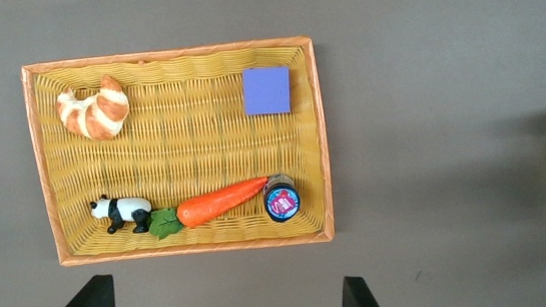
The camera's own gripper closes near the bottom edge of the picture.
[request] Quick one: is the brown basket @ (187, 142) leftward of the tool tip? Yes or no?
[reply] yes
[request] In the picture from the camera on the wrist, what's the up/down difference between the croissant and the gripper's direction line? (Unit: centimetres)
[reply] Looks like 7.8 centimeters up.
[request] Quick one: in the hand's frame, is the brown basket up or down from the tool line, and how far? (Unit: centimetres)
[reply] Offset is 4.0 centimeters up.
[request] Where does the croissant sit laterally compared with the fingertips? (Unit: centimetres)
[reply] Something like 20.5 centimeters left.
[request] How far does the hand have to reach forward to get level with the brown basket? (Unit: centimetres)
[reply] The brown basket: 42.6 centimeters.
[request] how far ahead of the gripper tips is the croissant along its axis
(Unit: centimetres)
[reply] I'd say 37.7 centimeters.
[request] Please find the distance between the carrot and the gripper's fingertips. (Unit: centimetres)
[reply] approx 40.3 centimeters
